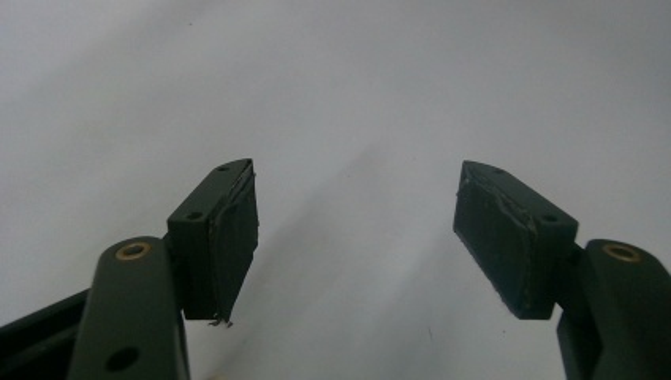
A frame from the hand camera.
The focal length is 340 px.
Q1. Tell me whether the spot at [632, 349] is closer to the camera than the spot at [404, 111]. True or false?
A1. True.

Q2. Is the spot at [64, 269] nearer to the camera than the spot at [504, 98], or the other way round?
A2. Going with the spot at [64, 269].

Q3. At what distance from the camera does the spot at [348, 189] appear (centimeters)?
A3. Approximately 15 cm.

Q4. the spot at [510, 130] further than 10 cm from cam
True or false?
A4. True.

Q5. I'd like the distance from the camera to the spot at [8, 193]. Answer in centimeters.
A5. About 13 cm from the camera.

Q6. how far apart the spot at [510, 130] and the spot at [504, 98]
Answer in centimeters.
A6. They're about 2 cm apart.

